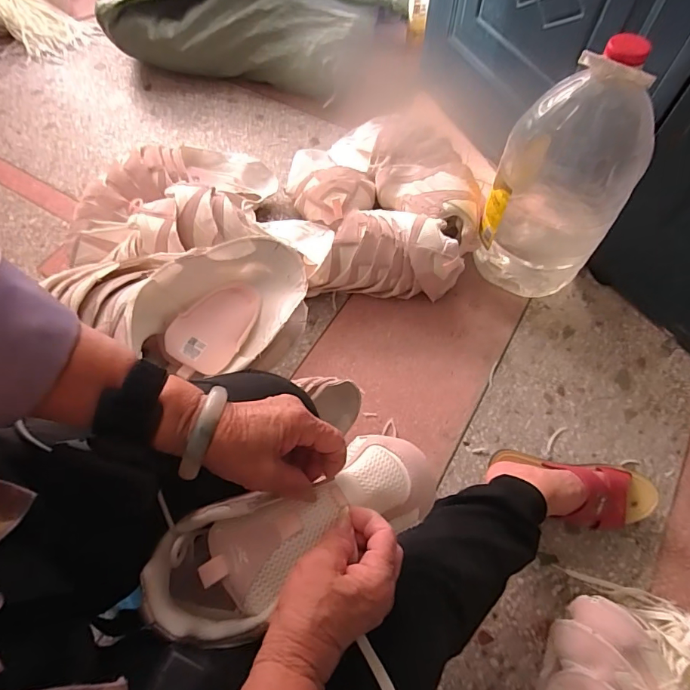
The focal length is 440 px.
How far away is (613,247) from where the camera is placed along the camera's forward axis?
2.607 feet

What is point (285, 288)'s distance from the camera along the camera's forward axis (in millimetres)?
563

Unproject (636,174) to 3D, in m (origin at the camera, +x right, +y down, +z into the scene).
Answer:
(0.397, -0.233, 0.599)

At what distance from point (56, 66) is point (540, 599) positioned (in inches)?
65.52

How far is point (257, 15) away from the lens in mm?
1043

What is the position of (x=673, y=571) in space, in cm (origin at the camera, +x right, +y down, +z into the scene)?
(47.2, 32.7, 63.3)

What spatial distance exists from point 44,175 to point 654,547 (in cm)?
139.5

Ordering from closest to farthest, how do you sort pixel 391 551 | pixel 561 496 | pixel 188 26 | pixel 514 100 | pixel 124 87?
pixel 391 551 → pixel 561 496 → pixel 514 100 → pixel 188 26 → pixel 124 87

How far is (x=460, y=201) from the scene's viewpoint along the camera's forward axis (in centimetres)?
77.6

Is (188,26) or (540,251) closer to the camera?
(540,251)

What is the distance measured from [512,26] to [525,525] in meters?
0.856

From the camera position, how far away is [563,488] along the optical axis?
23.22 inches

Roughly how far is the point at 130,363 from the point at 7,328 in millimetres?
65

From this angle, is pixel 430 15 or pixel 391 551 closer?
pixel 391 551

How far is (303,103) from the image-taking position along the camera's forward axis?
45.20 inches

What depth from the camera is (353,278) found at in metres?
0.790

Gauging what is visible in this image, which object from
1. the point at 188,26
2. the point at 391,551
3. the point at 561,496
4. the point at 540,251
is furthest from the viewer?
the point at 188,26

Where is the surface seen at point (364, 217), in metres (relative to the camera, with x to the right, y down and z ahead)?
(0.035, -0.232, 0.801)

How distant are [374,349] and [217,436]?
1.769 feet

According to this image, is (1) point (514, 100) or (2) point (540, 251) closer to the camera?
(2) point (540, 251)

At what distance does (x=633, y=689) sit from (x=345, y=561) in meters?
0.406

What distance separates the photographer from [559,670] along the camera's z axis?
19.94 inches

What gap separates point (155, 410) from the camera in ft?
0.908
